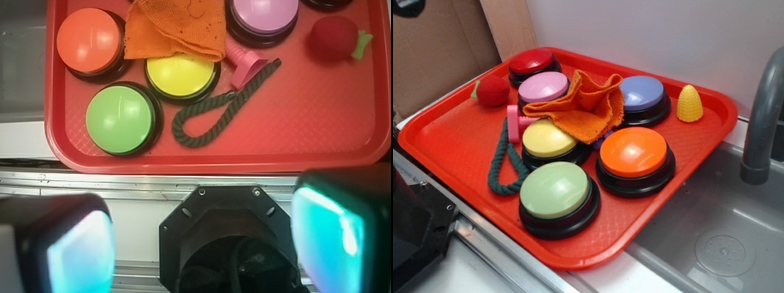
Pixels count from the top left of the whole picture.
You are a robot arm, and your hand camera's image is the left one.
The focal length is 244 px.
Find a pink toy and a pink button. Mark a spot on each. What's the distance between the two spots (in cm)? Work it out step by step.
Pink toy: at (244, 68), depth ≈ 24.7 cm
Pink button: at (264, 0), depth ≈ 25.5 cm
Offset across the image ≈ 7.9 cm
Depth offset = 25.5 - 24.7 = 0.8 cm
Straight-line distance = sqrt(offset across the image^2 + depth offset^2) = sqrt(7.9^2 + 0.8^2) = 7.9 cm
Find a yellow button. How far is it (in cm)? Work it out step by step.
Position in the image: (181, 75)
Opposite edges: (146, 75), (214, 80)
Size in the image = sqrt((214 - 146)^2 + (80 - 75)^2) = 68 px
Physical size ≈ 7.2 cm
Depth = focal length * physical size / size in the image = 244 * 7.2 / 68 = 25.8 cm
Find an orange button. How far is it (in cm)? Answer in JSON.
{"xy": [89, 40], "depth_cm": 25.0}
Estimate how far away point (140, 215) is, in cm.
28.0
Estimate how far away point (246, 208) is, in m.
0.259
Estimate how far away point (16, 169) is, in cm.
28.1
